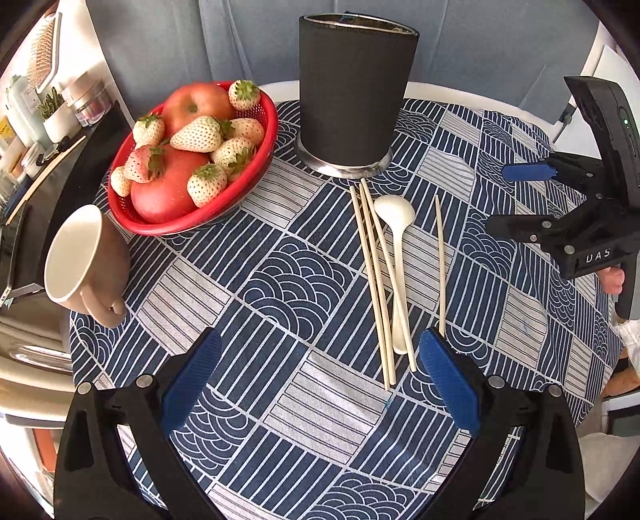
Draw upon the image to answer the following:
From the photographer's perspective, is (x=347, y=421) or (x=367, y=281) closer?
(x=347, y=421)

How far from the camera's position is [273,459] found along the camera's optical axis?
139mm

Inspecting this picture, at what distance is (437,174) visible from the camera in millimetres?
264

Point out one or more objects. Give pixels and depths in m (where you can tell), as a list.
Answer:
- blue patterned tablecloth [280, 280]: 0.202 m
- red bowl [208, 218]: 0.168 m
- tall black cup [356, 90]: 0.165 m
- tan mug [86, 256]
- white spoon [398, 248]: 0.210 m

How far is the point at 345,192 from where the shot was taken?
241 millimetres

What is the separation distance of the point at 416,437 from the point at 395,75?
0.294 meters

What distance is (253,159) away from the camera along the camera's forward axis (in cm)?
17.7

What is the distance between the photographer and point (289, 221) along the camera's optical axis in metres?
0.223

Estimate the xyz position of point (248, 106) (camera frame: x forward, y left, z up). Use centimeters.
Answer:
(18.2, 6.3, 13.7)

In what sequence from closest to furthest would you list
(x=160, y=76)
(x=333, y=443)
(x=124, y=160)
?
(x=333, y=443)
(x=124, y=160)
(x=160, y=76)

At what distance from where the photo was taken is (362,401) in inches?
6.35

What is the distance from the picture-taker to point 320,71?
15.9cm

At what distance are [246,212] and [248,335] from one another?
0.384ft

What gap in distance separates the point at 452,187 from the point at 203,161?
265 mm

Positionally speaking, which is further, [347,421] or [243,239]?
[243,239]

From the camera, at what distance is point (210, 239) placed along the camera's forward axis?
216 mm

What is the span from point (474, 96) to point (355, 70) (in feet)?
1.533

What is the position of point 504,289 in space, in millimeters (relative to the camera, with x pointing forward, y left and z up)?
(203, -193, -31)
